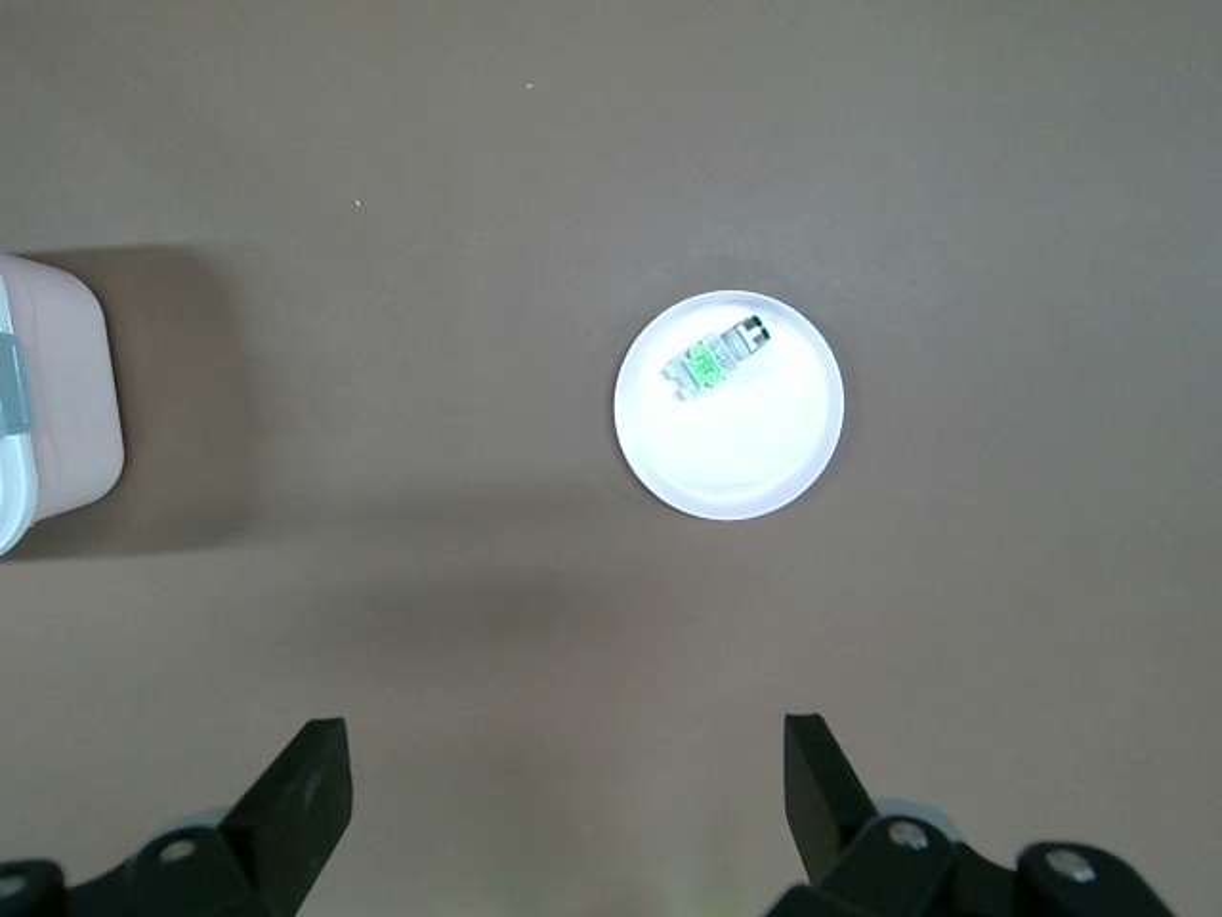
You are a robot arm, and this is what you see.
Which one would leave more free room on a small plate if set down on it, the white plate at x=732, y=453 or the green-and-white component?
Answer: the green-and-white component
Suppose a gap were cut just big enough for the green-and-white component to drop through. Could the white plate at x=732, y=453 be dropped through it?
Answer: no
